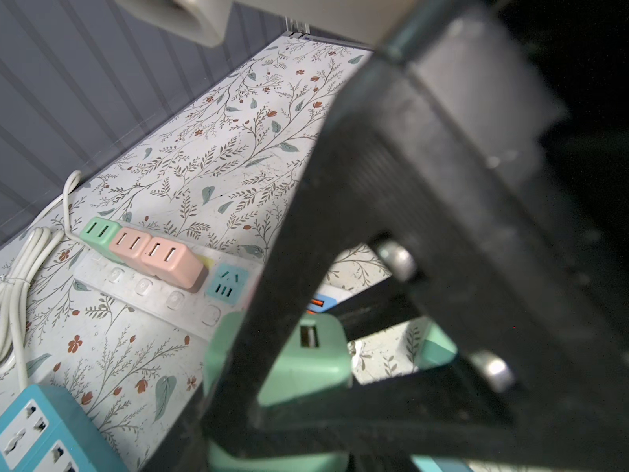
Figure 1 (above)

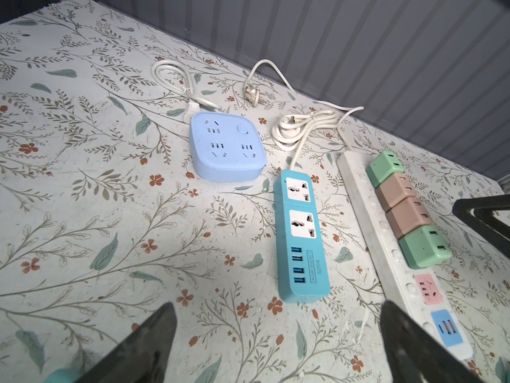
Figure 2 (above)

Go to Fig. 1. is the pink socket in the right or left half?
Left.
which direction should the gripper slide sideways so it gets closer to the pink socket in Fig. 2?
Right.
